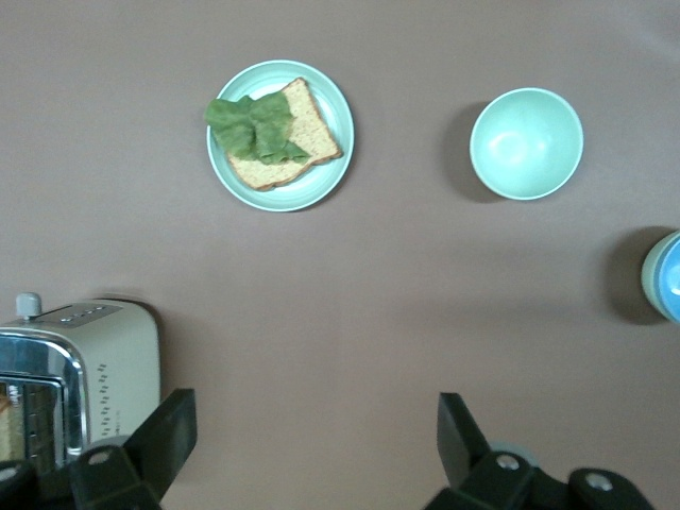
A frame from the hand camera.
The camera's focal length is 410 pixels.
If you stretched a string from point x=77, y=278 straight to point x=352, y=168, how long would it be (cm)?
about 44.7 cm
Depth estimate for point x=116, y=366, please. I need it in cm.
about 50.2 cm
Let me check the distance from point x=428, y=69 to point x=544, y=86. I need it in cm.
about 15.5 cm
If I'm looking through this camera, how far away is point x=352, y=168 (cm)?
about 57.4 cm
